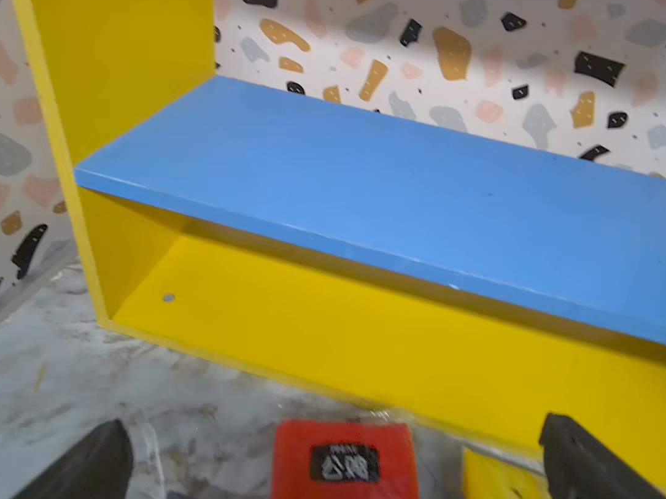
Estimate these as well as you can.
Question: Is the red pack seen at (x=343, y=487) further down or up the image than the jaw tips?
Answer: Down

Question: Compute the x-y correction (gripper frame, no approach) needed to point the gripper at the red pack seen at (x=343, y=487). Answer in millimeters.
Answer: 5 millimeters right; 148 millimeters down

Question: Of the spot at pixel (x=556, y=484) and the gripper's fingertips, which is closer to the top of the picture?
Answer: The gripper's fingertips

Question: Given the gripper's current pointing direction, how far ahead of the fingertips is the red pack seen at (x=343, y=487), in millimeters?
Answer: About 82 millimeters

